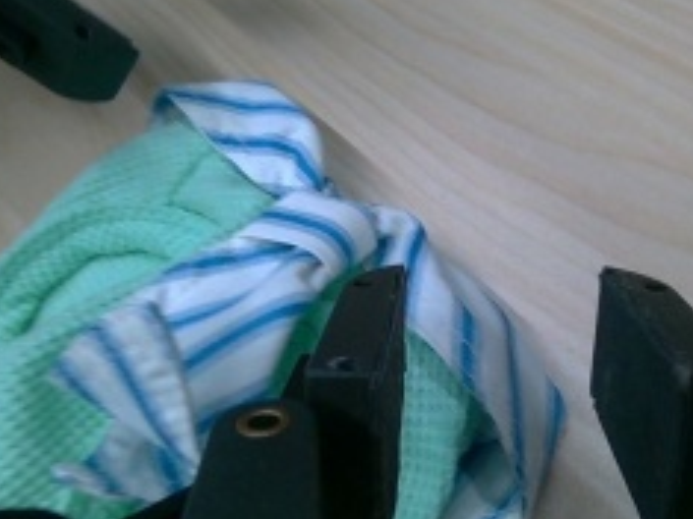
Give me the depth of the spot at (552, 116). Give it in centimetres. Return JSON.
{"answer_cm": 18.4}
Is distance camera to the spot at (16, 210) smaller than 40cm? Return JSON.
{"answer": true}
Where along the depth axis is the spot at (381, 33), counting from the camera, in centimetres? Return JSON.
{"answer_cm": 22.1}
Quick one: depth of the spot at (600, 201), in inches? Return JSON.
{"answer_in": 6.5}
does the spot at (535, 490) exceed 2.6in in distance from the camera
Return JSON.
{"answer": true}
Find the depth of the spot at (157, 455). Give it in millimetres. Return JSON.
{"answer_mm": 104}
